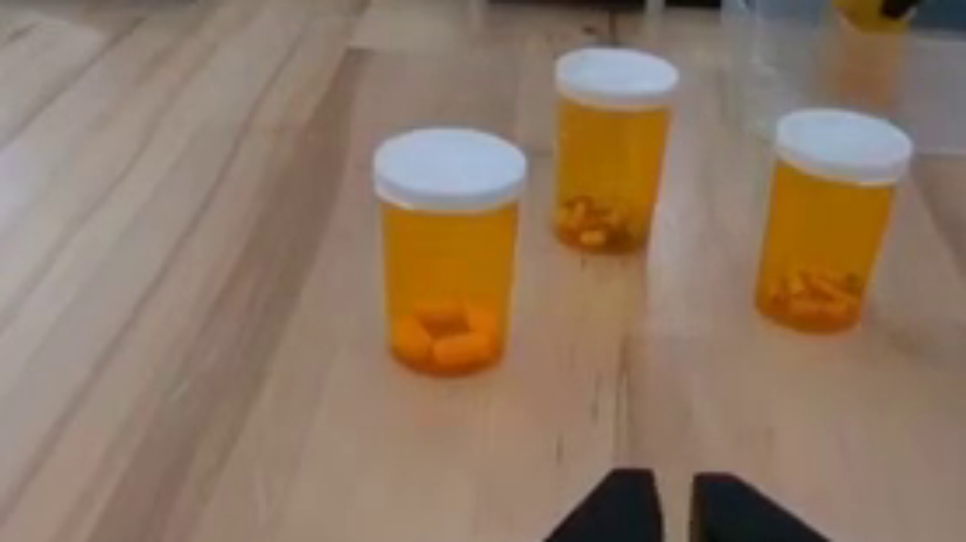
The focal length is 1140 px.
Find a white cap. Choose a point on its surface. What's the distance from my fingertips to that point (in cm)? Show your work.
Where the fingertips would meet: at (695, 538), depth ≈ 11.0 cm
White cap: at (446, 169), depth ≈ 34.1 cm
Forward = object depth - fingertip depth = 34.1 - 11.0 = 23.1 cm
Right of the fingertips ≈ -5.3 cm
Down from the fingertips ≈ -7.1 cm
Straight-line distance = sqrt(forward^2 + right^2 + down^2) = sqrt(23.1^2 + (-5.3)^2 + (-7.1)^2) = 24.7 cm
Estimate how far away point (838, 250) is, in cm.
39.0
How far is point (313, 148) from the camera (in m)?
0.51
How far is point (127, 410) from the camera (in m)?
0.34
